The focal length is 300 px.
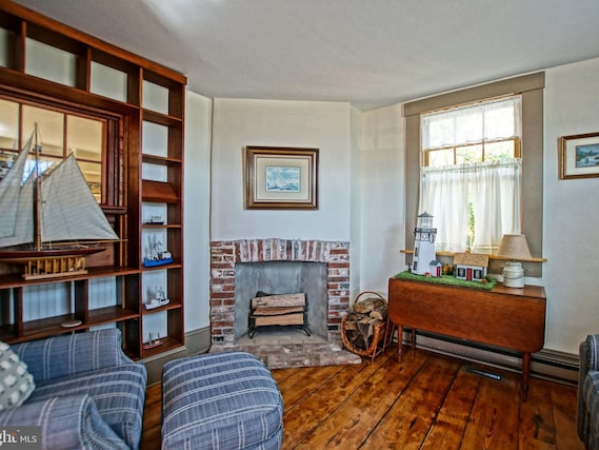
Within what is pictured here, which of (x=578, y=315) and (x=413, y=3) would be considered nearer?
(x=413, y=3)

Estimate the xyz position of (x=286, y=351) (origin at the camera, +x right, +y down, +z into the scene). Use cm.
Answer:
(-11, 108, 260)

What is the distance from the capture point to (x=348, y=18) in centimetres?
170

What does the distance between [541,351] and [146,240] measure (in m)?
3.17

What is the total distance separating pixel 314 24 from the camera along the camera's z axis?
5.77 feet

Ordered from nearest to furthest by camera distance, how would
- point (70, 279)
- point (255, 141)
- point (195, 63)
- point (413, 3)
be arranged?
1. point (413, 3)
2. point (70, 279)
3. point (195, 63)
4. point (255, 141)

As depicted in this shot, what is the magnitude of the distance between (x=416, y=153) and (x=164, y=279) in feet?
8.26

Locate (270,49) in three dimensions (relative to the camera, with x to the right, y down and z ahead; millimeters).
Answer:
(-194, -1165, 2018)

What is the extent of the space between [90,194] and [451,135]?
2815 millimetres

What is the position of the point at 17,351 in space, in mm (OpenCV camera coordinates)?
(-1342, 601, 1474)

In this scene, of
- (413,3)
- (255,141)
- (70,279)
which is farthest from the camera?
(255,141)

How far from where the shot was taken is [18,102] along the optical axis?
1831 mm

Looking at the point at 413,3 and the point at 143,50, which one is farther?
the point at 143,50

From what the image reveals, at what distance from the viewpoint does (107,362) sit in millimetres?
1583

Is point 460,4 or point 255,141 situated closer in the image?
point 460,4

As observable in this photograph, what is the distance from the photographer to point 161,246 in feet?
8.23

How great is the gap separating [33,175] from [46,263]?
517mm

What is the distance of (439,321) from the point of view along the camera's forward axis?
2294mm

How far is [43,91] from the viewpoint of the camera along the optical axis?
73.9 inches

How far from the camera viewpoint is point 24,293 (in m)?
1.88

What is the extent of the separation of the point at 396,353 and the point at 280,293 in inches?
47.7

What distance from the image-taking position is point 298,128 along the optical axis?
9.24 ft

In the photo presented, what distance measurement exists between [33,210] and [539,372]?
3.58 metres
